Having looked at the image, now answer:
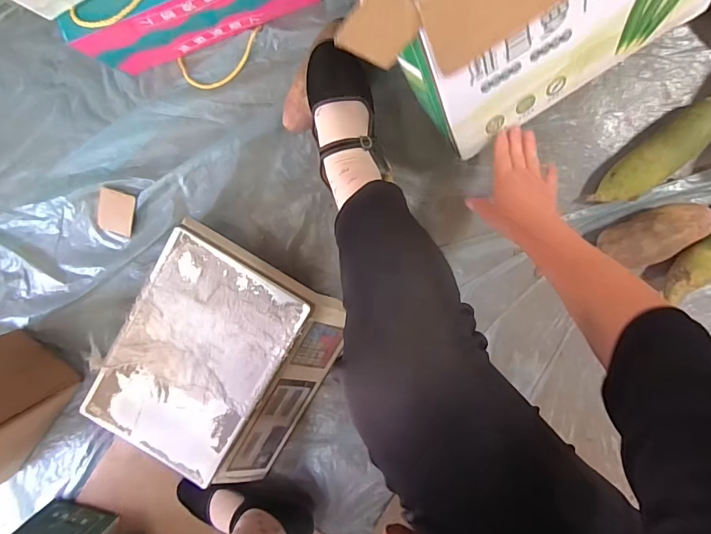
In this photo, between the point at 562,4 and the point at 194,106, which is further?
the point at 194,106

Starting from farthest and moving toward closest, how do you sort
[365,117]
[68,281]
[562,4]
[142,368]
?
[68,281] > [142,368] > [365,117] > [562,4]

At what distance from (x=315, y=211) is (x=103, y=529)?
2.221 ft

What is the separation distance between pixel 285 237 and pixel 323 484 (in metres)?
0.44

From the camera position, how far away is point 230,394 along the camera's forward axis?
2.085ft

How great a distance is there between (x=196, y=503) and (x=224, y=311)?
1.208 feet

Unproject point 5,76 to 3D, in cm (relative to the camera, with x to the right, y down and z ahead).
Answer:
(-61.0, -33.4, 71.7)

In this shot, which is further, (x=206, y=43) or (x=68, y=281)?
(x=68, y=281)

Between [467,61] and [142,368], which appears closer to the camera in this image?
[467,61]

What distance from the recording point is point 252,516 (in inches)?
26.30

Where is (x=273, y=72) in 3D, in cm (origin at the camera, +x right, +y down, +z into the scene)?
(-13.1, -31.1, 65.2)

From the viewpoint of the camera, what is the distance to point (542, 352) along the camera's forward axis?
2.219 ft

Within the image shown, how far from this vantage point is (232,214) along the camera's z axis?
698mm

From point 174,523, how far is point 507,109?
906 mm

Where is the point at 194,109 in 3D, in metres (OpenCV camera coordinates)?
(-0.261, -0.255, 0.666)

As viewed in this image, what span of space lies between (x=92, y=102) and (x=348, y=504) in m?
0.83

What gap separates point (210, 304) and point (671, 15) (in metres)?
0.71

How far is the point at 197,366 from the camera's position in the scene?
635 millimetres

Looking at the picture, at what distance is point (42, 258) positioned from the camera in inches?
29.57

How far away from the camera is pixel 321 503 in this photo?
0.76 meters

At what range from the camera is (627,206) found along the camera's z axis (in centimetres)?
61.8

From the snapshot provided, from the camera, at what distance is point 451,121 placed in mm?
505

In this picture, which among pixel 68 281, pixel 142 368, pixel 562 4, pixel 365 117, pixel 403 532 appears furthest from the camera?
pixel 68 281
